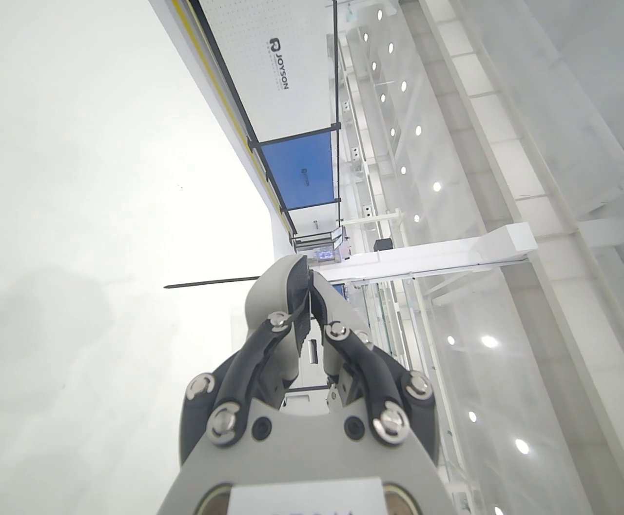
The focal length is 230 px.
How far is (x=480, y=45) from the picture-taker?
133.33 inches

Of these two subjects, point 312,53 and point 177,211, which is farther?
point 312,53

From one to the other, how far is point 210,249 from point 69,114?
0.200 m

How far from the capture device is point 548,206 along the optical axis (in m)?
2.500

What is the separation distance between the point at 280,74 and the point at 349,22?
6980mm

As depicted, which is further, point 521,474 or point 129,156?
point 521,474

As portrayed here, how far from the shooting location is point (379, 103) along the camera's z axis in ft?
18.606

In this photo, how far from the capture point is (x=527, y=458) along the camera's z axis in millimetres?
2595

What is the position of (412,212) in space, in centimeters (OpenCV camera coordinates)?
(230.6, -133.5, 487.2)

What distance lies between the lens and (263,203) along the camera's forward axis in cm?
65.4

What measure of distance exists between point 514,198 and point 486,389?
2749mm

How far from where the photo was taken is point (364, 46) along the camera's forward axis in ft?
19.981

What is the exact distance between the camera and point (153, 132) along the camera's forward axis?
24.7cm

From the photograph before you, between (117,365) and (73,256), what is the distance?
0.088 metres

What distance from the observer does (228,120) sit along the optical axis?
1903 millimetres

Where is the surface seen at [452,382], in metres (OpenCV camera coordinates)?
(2.637, 2.017, 4.005)

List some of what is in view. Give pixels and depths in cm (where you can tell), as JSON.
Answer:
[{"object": "white table", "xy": [97, 195], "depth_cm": 17.5}, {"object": "thin black zip tie", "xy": [209, 282]}]

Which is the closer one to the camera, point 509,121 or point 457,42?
point 509,121
